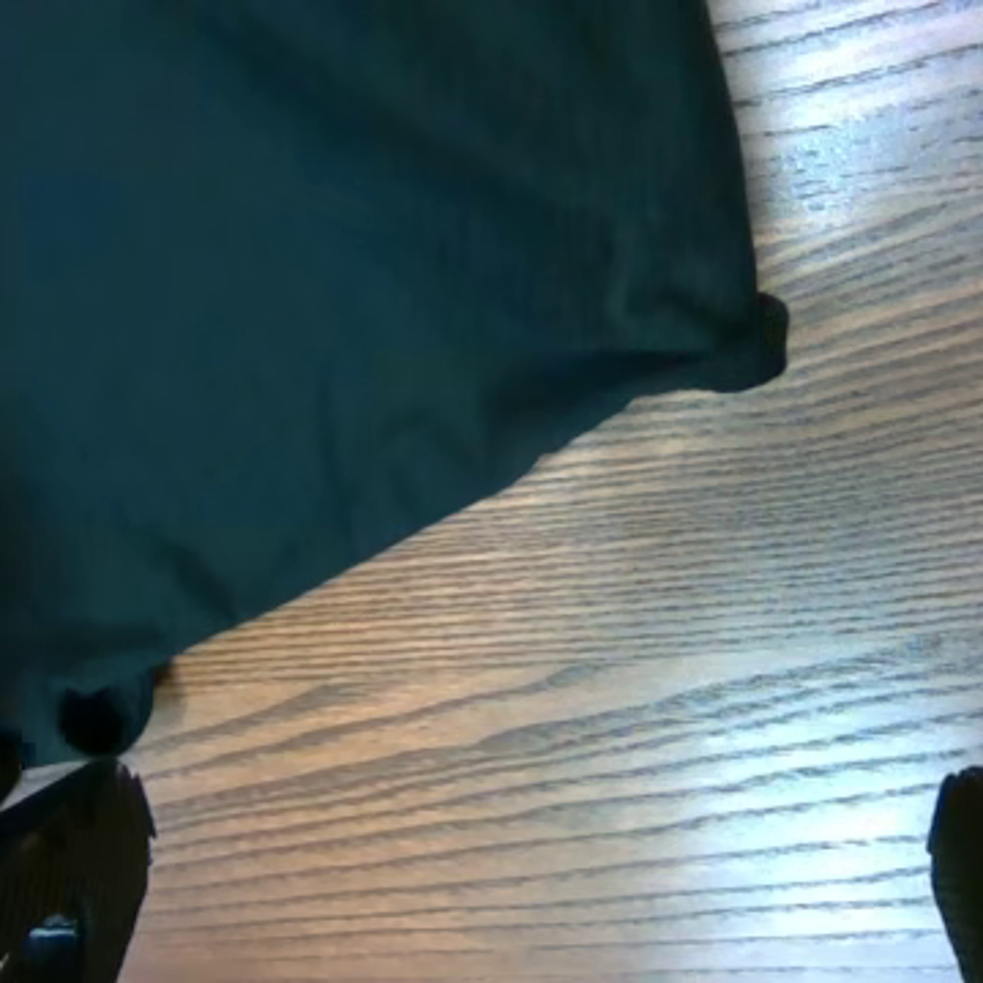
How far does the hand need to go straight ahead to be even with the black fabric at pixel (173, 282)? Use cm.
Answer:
16.1 centimeters.
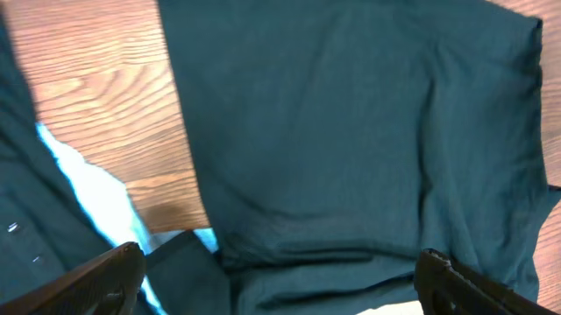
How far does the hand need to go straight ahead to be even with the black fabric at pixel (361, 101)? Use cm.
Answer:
27.6 centimeters.
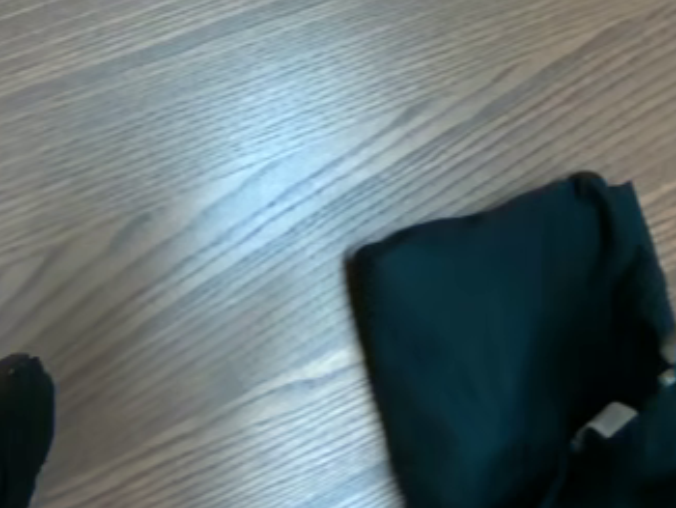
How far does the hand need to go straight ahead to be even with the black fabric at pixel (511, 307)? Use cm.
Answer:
25.7 centimeters.
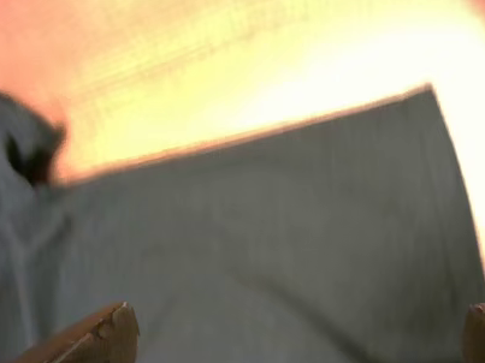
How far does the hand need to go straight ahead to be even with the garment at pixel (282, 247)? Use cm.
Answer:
19.5 centimeters.
